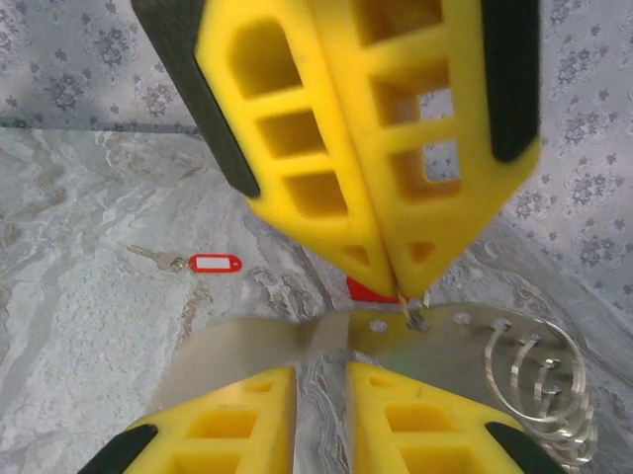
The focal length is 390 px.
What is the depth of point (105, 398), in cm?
23.9
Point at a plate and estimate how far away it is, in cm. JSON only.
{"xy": [247, 346], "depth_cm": 29.8}
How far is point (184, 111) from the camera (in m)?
0.593
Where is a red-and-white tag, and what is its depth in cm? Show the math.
Location: (213, 263)
Endpoints: (187, 263), (241, 263)
Size in the image = 241 − 187 = 54 px
Physical size ≈ 5.0 cm
Depth = focal length × physical size ÷ size in the image = 390 × 5.0 ÷ 54 = 36.1 cm
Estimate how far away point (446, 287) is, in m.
0.427
